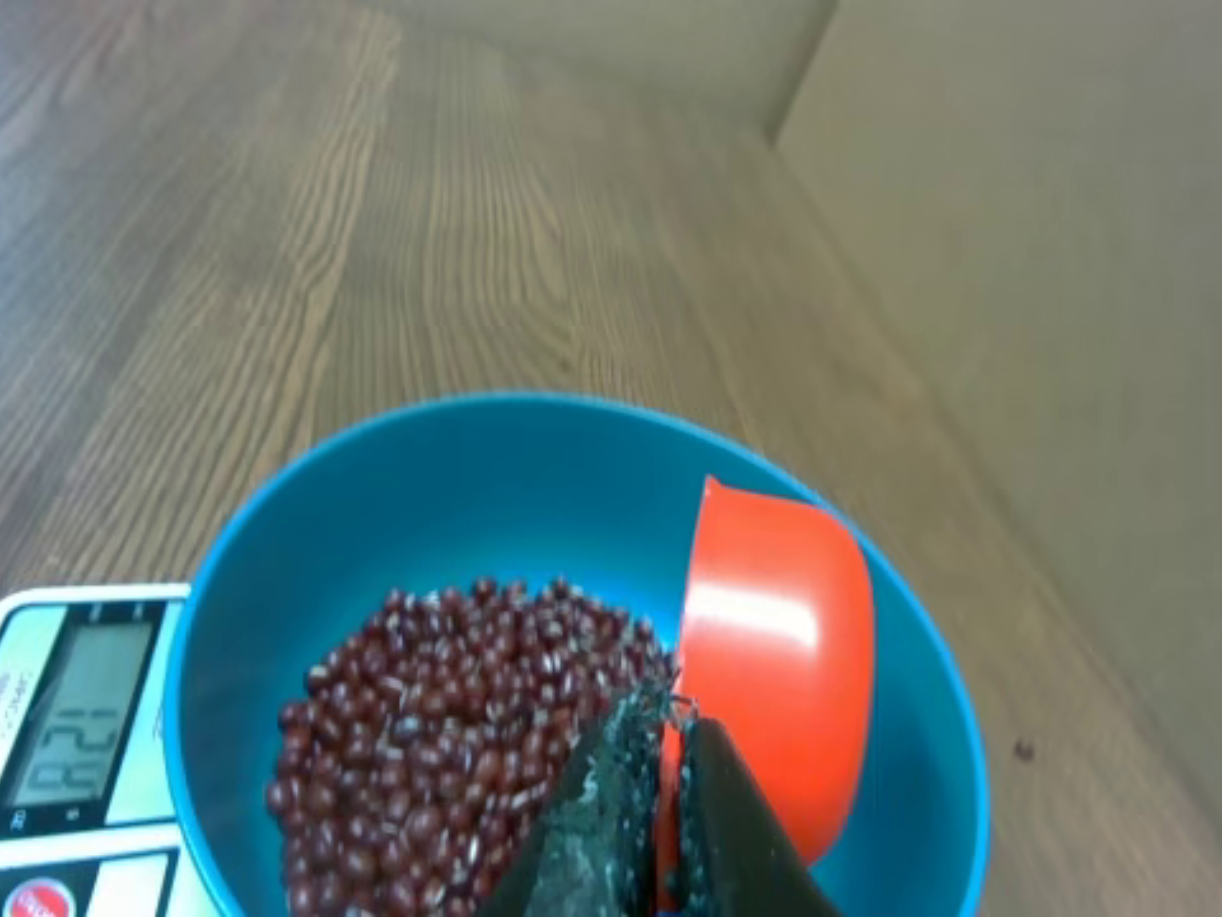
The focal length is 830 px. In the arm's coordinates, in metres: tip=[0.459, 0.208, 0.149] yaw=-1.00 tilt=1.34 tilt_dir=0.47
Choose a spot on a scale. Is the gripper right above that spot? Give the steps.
Scale: at (26, 829)
Going straight down, the gripper lands: below the picture
Error right in the picture ≈ -0.101 m
Error up in the picture ≈ 0.039 m
Picture right, in the arm's axes = (cos(yaw), sin(yaw)) = (cos(-1.00), sin(-1.00)) = (0.540, -0.841)
Picture up, in the arm's axes = (-sin(yaw), cos(yaw)) = (0.841, 0.540)
Move = error right * picture right + error up * picture up = -0.101 * (0.540, -0.841) + 0.039 * (0.841, 0.540) = (-0.022, 0.106) m
Target = tip + move = (0.459, 0.208) + (-0.022, 0.106) = (0.437, 0.314) m
Distance to move = sqrt((-0.022)^2 + 0.106^2) = 0.108 m
Lined up (within 0.02 m)? 0.108 >= 0.02, so no
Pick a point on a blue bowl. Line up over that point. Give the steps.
Blue bowl: at (507, 485)
Going straight down, the gripper lands: below the picture
Error right in the picture ≈ -0.020 m
Error up in the picture ≈ 0.127 m
Picture right, in the arm's axes = (cos(yaw), sin(yaw)) = (cos(-1.00), sin(-1.00)) = (0.540, -0.841)
Picture up, in the arm's axes = (-sin(yaw), cos(yaw)) = (0.841, 0.540)
Move = error right * picture right + error up * picture up = -0.020 * (0.540, -0.841) + 0.127 * (0.841, 0.540) = (0.096, 0.085) m
Target = tip + move = (0.459, 0.208) + (0.096, 0.085) = (0.555, 0.293) m
Distance to move = sqrt(0.096^2 + 0.085^2) = 0.128 m
Already lined up (within 0.02 m)? 0.128 >= 0.02, so no
